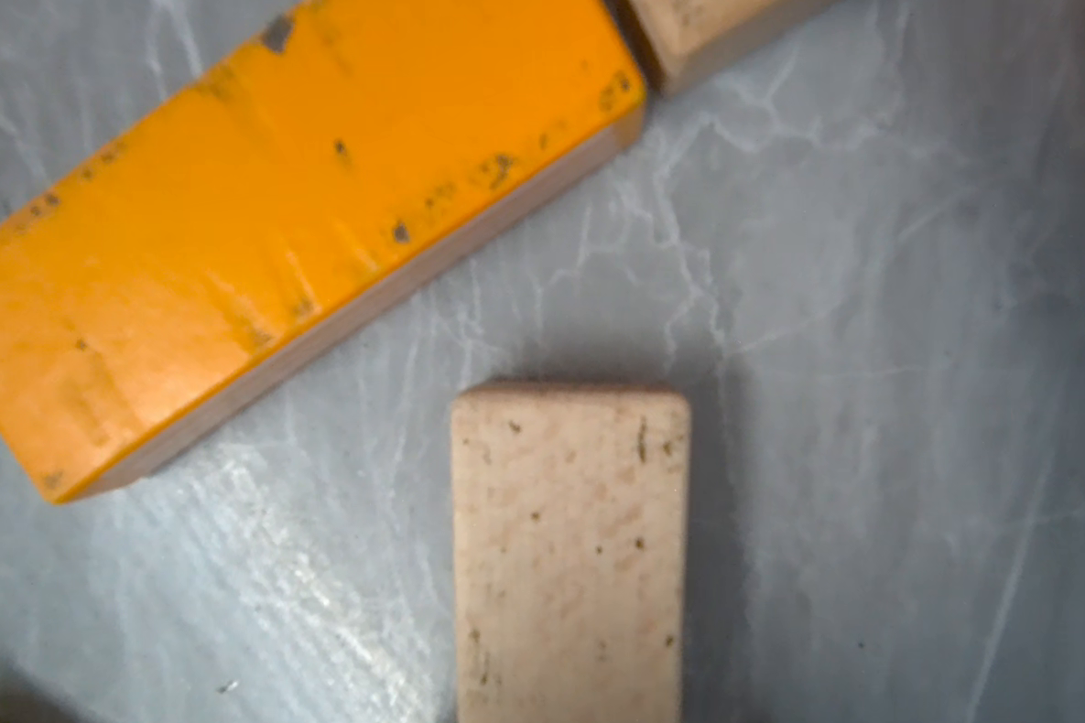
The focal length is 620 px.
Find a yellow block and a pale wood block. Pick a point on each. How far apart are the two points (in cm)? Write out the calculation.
Yellow block: at (443, 90), depth ≈ 6.9 cm
Pale wood block: at (571, 459), depth ≈ 7.5 cm
Difference across the image ≈ 4.1 cm
Depth difference = 7.5 - 6.9 = 0.6 cm
Straight-line distance = sqrt(difference across the image^2 + depth difference^2) = sqrt(4.1^2 + 0.6^2) = 4.1 cm
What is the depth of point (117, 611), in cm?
9.3
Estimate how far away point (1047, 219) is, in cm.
8.5
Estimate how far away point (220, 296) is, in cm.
7.3
